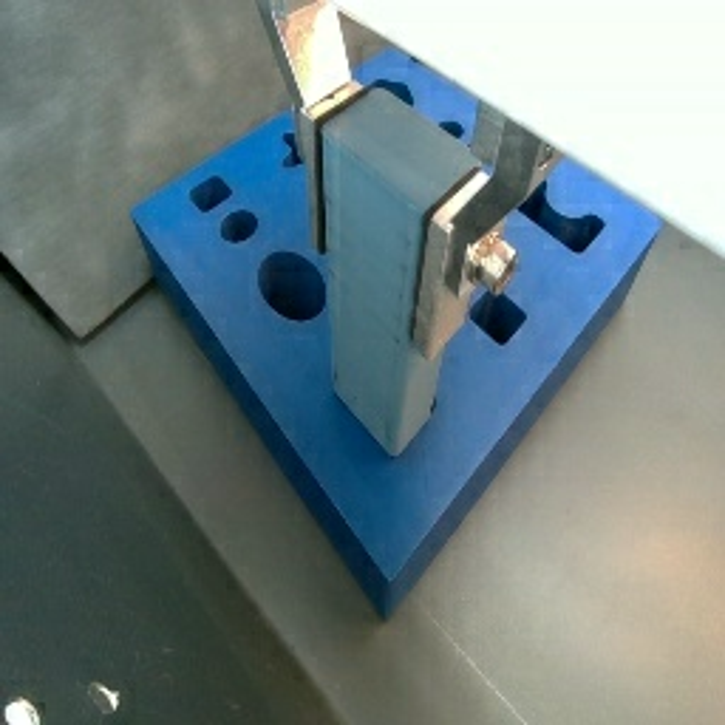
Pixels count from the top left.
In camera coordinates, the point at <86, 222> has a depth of 28.5cm.
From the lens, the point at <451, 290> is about 12.2cm away.
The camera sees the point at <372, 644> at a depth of 20.3cm.
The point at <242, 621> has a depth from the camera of 18.8cm.
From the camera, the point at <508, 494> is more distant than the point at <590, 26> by 17.0cm.
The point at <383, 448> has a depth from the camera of 19.2cm.
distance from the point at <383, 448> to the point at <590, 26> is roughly 14.4cm
